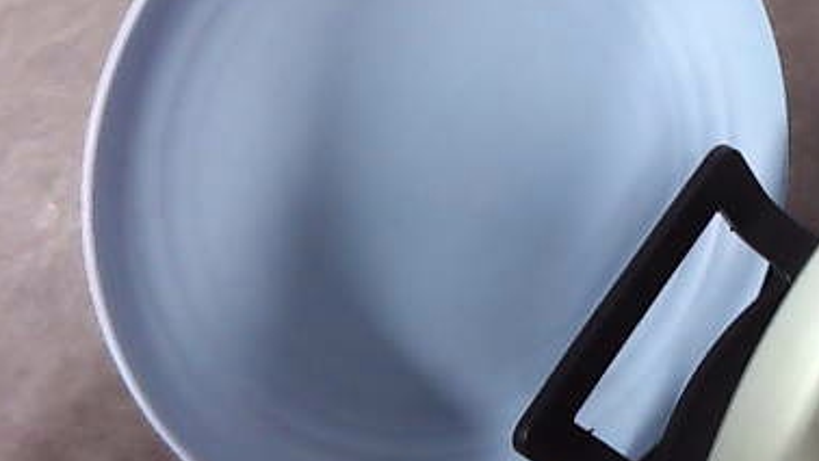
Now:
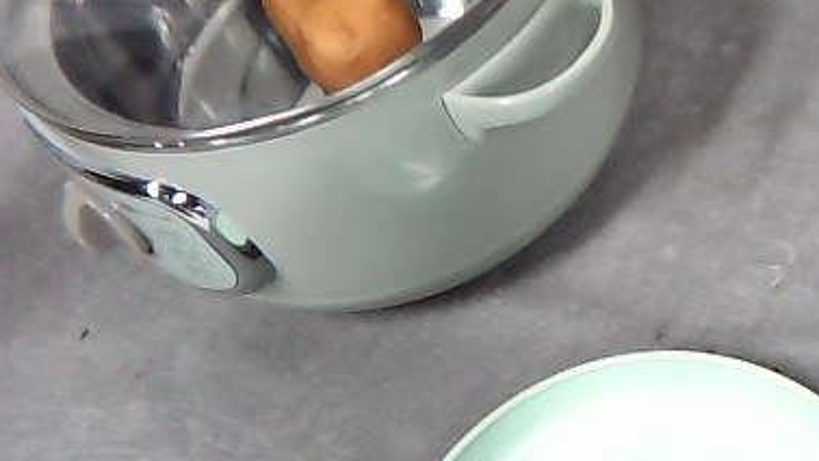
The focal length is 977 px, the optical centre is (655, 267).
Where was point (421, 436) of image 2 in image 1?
out of view
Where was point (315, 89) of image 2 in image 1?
out of view
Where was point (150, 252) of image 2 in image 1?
out of view
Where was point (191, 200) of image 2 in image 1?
out of view
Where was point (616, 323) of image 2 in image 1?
out of view
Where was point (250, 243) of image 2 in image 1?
out of view
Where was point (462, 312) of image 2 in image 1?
out of view
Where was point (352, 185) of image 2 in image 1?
out of view
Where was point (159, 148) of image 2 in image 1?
out of view
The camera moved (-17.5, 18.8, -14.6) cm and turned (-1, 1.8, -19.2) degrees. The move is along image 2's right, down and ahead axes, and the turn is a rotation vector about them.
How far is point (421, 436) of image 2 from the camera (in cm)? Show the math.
Same point in image 1: out of view, so can't triangulate
Estimated depth ≈ 40.7 cm
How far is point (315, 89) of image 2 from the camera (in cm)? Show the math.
Same point in image 1: out of view, so can't triangulate
Estimated depth ≈ 48.1 cm
